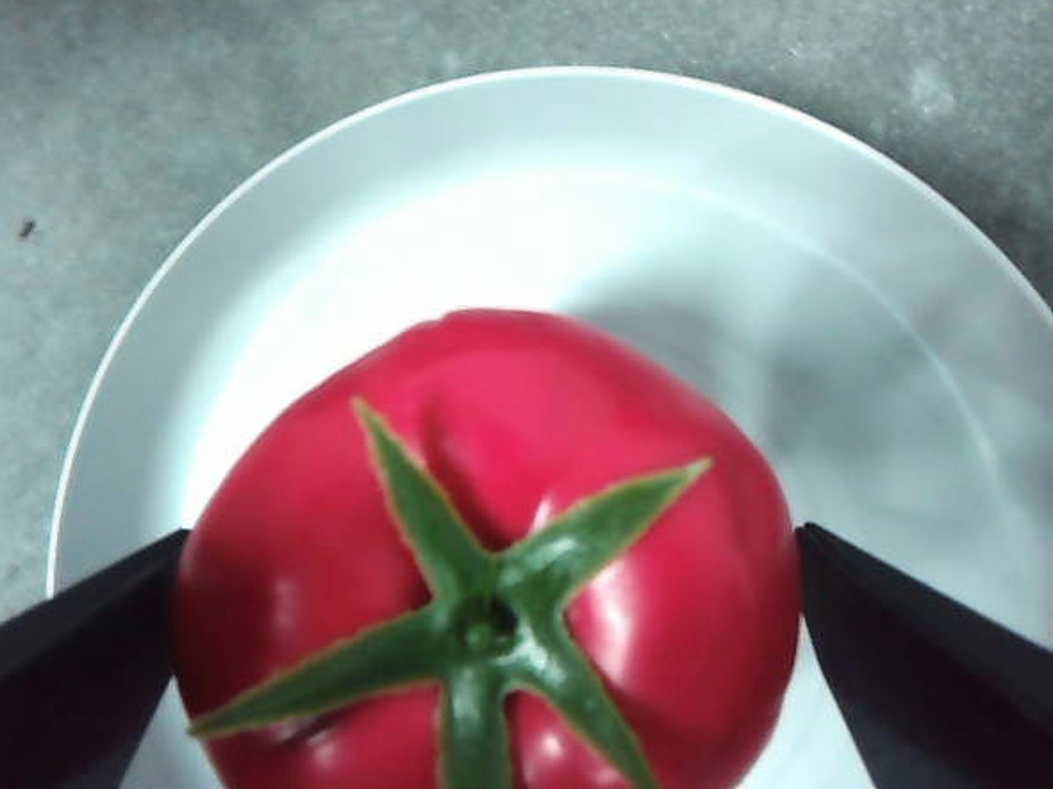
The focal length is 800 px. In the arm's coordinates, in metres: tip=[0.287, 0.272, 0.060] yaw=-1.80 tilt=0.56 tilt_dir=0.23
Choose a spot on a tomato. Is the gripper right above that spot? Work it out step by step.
Tomato: pixel (500, 520)
Spot straight below the gripper: (502, 551)
Error right in the image ≈ 0.011 m
Error up in the image ≈ 0.008 m
Image right, in the arm's axes = (cos(yaw), sin(yaw)) = (cos(-1.80), sin(-1.80)) = (-0.227, -0.974)
Image up, in the arm's axes = (-sin(yaw), cos(yaw)) = (0.974, -0.227)
Move = error right × image right + error up × image up = 0.011 × (-0.227, -0.974) + 0.008 × (0.974, -0.227) = (0.005, -0.013) m
New position = tip + move = (0.287, 0.272) + (0.005, -0.013) = (0.292, 0.259) m
Distance to move = √(0.005² + (-0.013)²) = 0.014 m
Lined up (within 0.02 m)? 0.014 < 0.02, so yes
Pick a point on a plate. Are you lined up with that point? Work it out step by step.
Plate: pixel (270, 200)
Spot straight below the gripper: (502, 551)
Error right in the image ≈ -0.050 m
Error up in the image ≈ 0.063 m
Image right, in the arm's axes = (cos(yaw), sin(yaw)) = (cos(-1.80), sin(-1.80)) = (-0.227, -0.974)
Image up, in the arm's axes = (-sin(yaw), cos(yaw)) = (0.974, -0.227)
Move = error right × image right + error up × image up = -0.050 × (-0.227, -0.974) + 0.063 × (0.974, -0.227) = (0.073, 0.034) m
New position = tip + move = (0.287, 0.272) + (0.073, 0.034) = (0.360, 0.306) m
Distance to move = √(0.073² + 0.034²) = 0.081 m
Lined up (within 0.02 m)? 0.081 ≥ 0.02, so no
